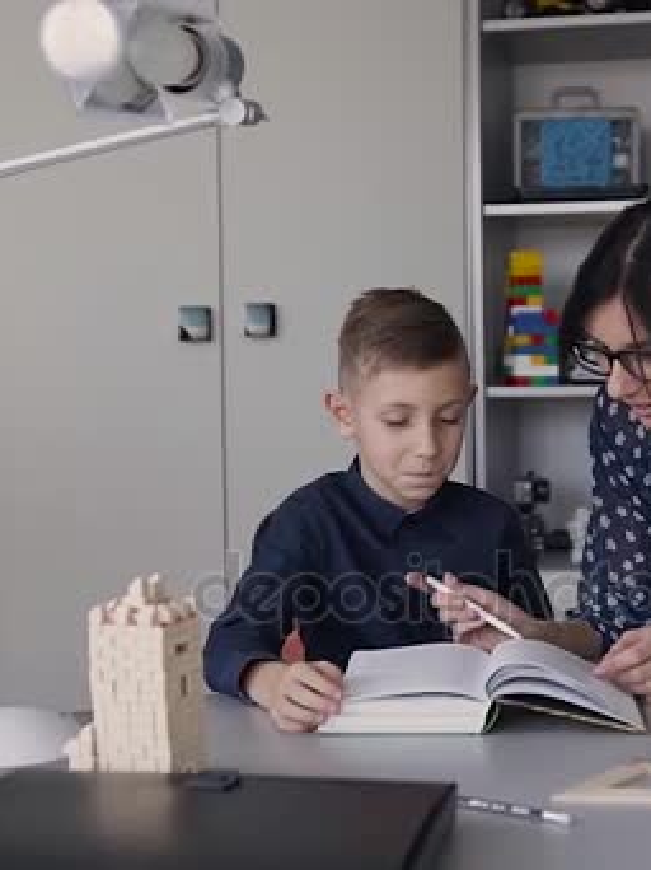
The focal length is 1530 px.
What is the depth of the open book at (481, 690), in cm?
119.8
